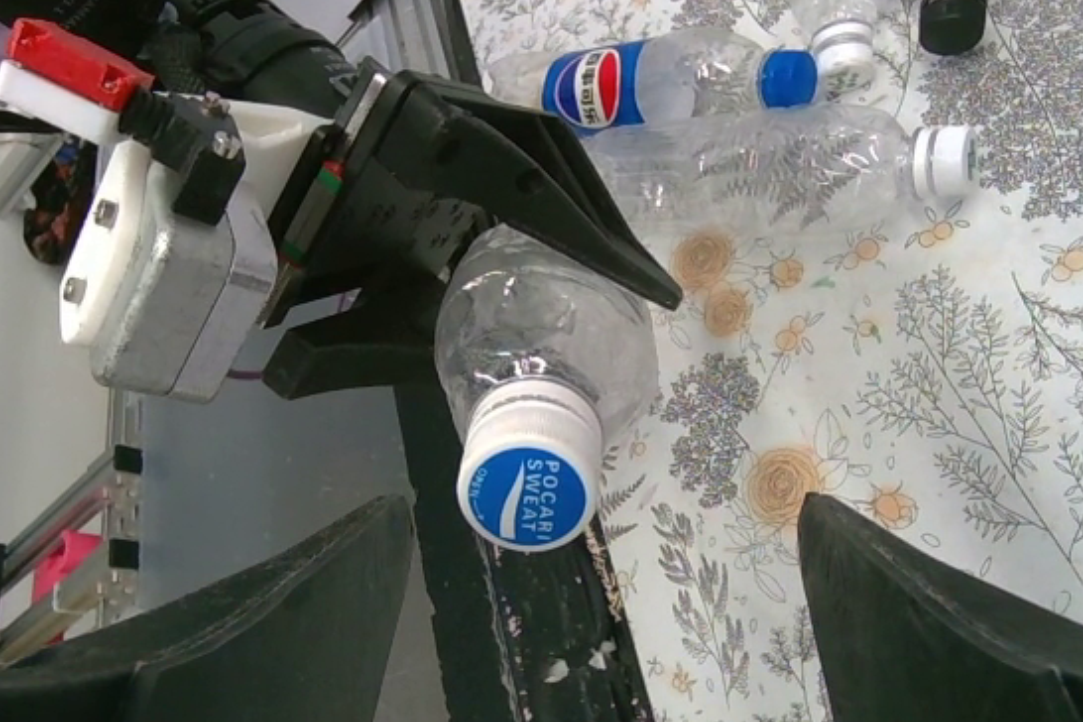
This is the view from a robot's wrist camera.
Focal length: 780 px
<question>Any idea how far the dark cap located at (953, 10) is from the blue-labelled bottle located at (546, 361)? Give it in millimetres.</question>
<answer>roughly 306 millimetres</answer>
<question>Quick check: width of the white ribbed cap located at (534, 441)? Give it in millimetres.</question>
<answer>roughly 28 millimetres</answer>
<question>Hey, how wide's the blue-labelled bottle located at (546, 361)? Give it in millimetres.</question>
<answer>roughly 56 millimetres</answer>
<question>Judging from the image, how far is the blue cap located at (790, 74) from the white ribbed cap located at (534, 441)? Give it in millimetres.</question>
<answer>roughly 323 millimetres</answer>
